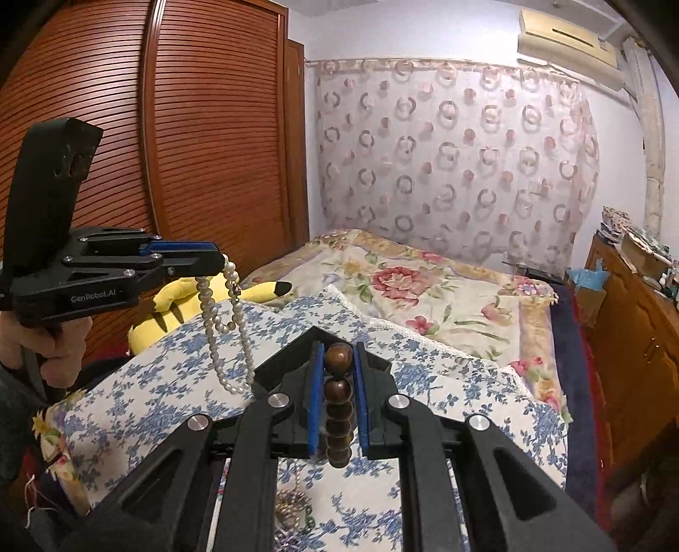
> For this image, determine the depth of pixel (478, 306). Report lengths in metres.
Approximately 0.975 metres
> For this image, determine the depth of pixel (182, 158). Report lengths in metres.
Approximately 0.744 metres
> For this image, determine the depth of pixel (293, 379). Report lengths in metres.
Approximately 0.093 metres
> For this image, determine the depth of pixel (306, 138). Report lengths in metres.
Approximately 2.016 metres
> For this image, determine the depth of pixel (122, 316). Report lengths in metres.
Approximately 0.684 metres
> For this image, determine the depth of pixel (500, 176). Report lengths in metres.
Approximately 1.507 metres
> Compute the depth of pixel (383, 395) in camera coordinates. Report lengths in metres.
Approximately 0.078 metres
